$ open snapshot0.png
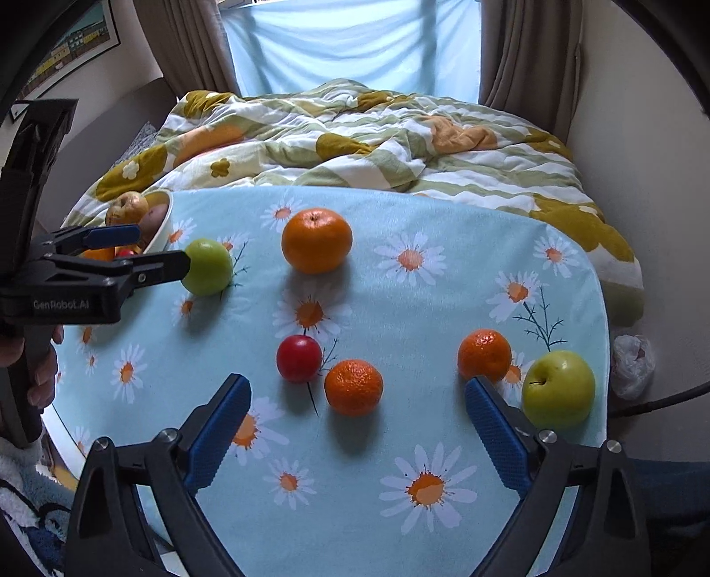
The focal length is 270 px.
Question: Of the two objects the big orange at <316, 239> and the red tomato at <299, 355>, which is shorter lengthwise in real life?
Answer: the red tomato

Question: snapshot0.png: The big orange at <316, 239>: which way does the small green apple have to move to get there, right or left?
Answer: right

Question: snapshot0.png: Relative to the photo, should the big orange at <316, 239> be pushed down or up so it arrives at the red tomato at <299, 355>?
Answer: down

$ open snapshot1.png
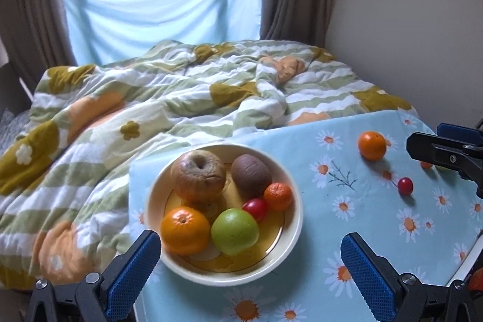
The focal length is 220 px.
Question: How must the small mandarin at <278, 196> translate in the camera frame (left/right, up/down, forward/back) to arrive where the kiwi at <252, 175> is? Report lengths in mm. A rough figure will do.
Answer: left 31 millimeters, up 25 millimeters and forward 20 millimeters

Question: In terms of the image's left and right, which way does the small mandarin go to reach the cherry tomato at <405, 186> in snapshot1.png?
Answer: right

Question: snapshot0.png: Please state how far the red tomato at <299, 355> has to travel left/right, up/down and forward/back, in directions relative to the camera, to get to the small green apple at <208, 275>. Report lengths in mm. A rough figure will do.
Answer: left 89 millimeters, up 57 millimeters and forward 37 millimeters

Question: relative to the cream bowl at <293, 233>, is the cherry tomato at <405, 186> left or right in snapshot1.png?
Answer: right

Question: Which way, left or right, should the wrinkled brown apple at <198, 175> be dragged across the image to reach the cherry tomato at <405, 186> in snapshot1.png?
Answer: right

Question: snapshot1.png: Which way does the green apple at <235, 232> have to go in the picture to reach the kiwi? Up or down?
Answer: up

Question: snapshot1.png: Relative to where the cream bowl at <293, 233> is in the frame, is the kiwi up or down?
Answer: up

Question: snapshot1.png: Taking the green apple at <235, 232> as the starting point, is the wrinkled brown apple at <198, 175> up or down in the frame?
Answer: up

